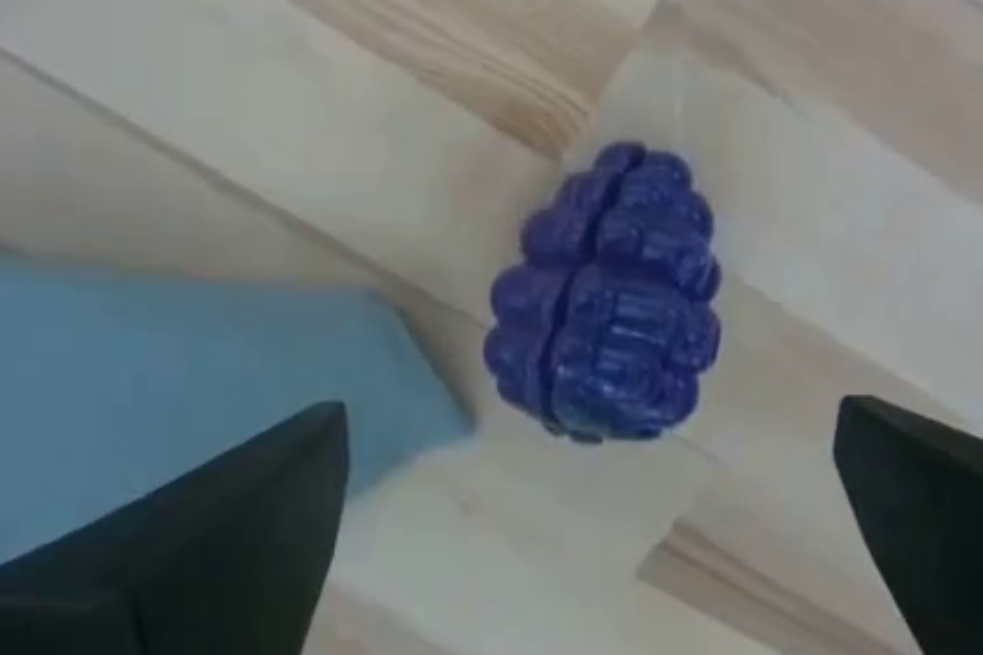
Query: What's the fingertip-to-target distance if the target is the grey cloth at 54,386? In millimetres, please.
Result: About 133 millimetres
